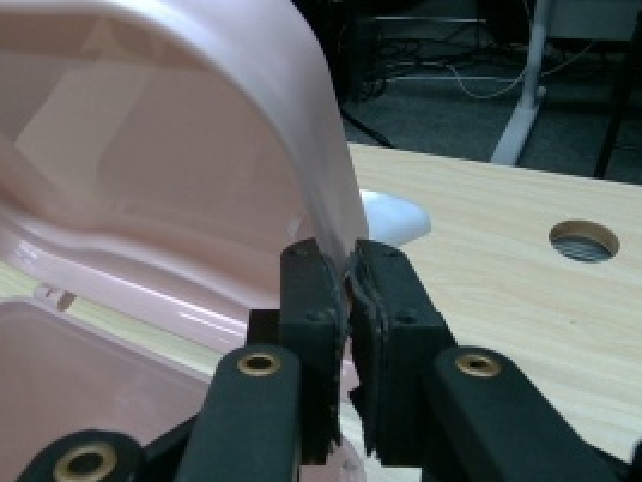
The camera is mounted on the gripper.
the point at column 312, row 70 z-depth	90 millimetres
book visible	no
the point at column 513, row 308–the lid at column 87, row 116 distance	310 millimetres
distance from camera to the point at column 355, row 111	1846 millimetres
